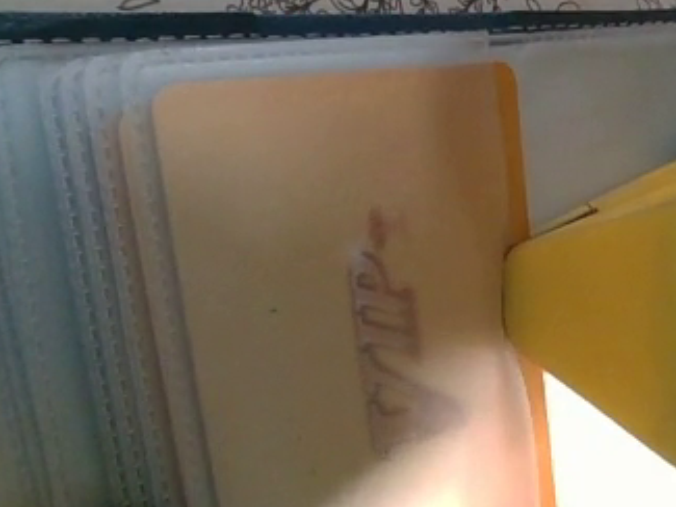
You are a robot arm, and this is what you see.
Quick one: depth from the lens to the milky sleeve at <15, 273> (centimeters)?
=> ~8.9 centimeters
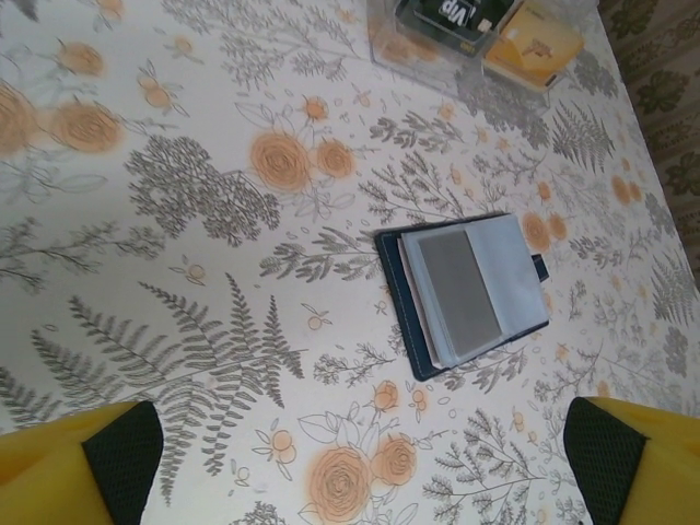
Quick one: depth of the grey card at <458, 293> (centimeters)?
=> ~30.8 centimeters
